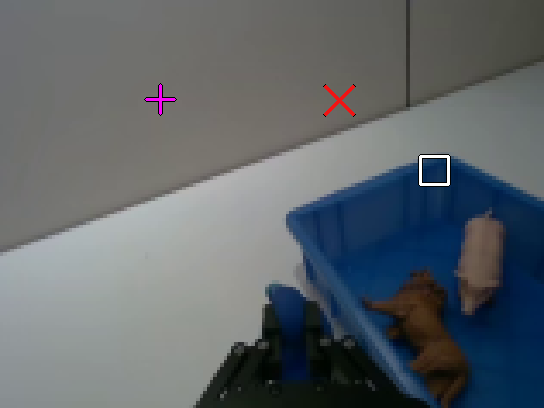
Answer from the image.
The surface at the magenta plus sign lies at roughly 45.5 centimetres from the camera.
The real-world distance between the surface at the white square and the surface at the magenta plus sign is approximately 35.5 centimetres.
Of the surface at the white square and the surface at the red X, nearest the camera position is the surface at the white square.
